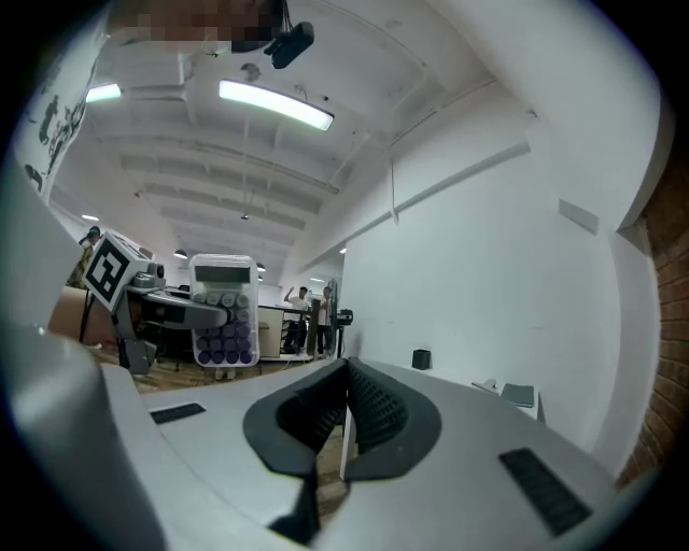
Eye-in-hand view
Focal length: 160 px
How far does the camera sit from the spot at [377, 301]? about 162cm
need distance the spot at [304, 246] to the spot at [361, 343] about 370cm
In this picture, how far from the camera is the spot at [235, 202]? about 392cm
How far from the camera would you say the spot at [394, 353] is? about 128cm
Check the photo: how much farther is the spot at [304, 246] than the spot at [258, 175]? about 175cm
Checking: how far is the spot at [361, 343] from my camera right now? about 171cm
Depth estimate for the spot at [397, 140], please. about 166cm
